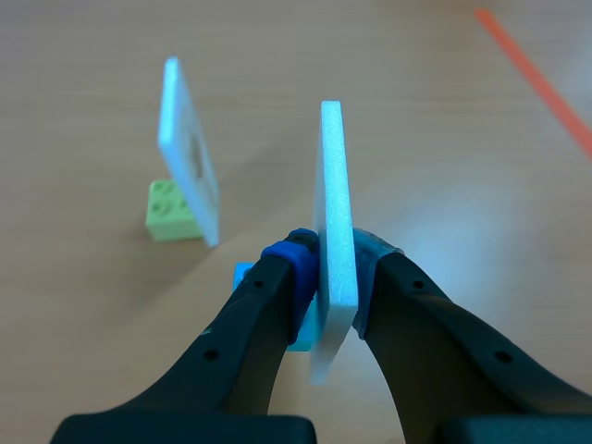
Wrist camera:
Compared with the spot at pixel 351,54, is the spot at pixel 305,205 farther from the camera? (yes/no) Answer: no
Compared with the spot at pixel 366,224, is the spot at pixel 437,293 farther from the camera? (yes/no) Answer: no
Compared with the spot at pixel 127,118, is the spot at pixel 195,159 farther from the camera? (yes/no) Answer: no
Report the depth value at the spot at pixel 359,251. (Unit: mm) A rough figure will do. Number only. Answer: 107
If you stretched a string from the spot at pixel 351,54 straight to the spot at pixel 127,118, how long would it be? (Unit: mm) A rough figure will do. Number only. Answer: 213
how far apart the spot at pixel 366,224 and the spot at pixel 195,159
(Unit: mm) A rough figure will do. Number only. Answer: 113
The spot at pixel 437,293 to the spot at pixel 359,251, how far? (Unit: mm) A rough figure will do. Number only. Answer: 27
